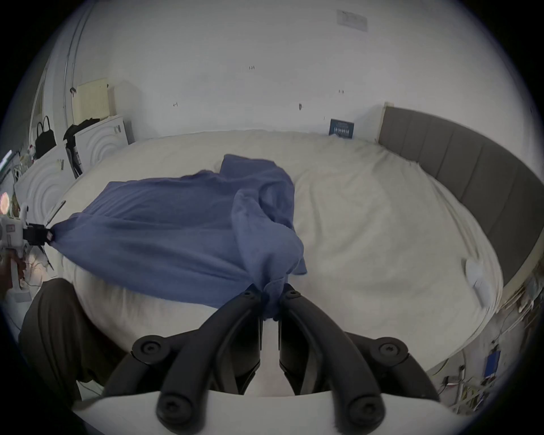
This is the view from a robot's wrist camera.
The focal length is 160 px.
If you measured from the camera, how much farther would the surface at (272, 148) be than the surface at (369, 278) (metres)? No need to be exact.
0.39 m
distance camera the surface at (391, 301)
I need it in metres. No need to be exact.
0.16 m
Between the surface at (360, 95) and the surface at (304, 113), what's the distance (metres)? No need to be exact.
0.44 m
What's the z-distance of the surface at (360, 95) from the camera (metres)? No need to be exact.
0.80 m
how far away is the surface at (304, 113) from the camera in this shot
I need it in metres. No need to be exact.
0.95 m
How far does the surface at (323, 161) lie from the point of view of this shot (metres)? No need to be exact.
0.49 m
